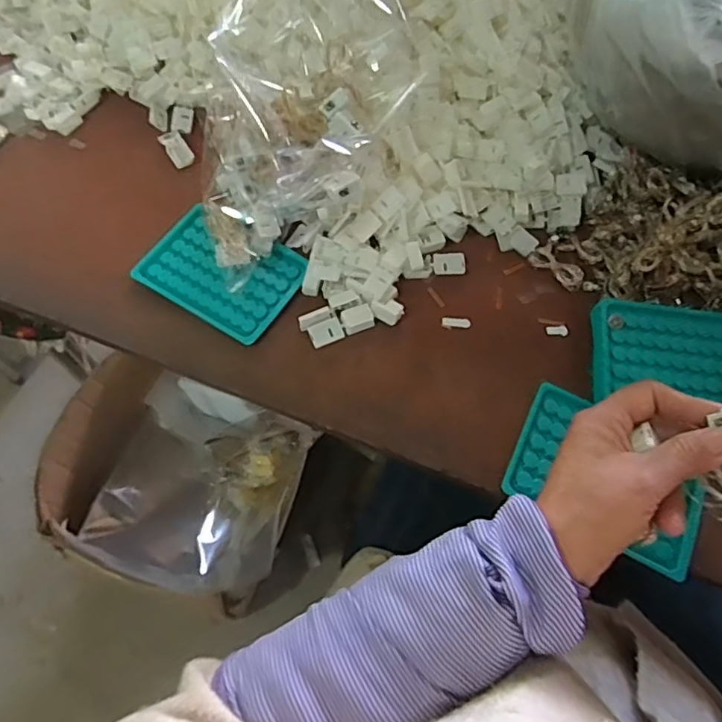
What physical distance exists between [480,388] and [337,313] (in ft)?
0.440

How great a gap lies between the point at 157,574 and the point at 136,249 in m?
0.498

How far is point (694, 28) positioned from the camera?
33.0 centimetres

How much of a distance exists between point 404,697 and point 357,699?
0.078ft

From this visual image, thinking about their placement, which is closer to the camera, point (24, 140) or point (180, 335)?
point (180, 335)

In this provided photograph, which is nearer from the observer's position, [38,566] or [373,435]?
[373,435]

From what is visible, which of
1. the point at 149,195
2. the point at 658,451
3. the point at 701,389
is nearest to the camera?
the point at 658,451

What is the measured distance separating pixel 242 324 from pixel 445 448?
0.195 meters

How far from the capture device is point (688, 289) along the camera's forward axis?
0.476m

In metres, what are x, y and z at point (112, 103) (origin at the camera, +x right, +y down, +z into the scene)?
(-0.261, -0.274, 0.596)

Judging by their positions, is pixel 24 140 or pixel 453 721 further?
pixel 24 140

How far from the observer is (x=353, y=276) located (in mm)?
496

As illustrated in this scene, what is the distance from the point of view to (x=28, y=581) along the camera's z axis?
3.628 ft

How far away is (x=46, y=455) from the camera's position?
2.943ft

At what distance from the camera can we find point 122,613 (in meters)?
1.148

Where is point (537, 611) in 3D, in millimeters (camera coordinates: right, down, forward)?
(92, 127, 322)

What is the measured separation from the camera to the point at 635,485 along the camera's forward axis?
32.4 cm

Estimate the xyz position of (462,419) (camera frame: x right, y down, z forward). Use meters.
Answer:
(0.079, 0.042, 0.459)

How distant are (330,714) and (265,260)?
342 millimetres

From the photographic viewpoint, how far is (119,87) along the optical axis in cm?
59.8

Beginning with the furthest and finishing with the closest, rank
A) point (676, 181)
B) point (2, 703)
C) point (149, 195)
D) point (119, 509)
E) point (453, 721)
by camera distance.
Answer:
point (2, 703), point (119, 509), point (149, 195), point (676, 181), point (453, 721)

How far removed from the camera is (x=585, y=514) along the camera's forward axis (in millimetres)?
326

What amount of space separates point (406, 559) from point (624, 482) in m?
0.130
